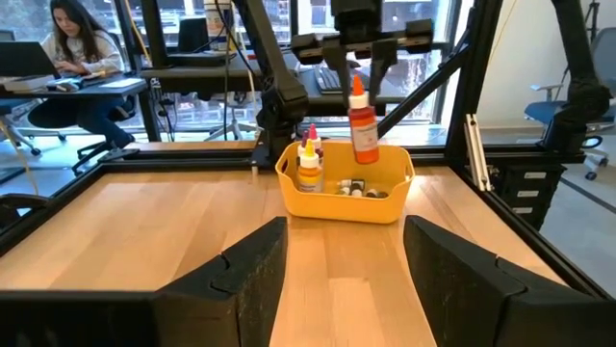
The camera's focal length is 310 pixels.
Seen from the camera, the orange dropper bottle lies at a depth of 41.9 centimeters.
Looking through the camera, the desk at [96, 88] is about 165.7 centimeters away.
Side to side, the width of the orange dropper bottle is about 3.5 centimeters.
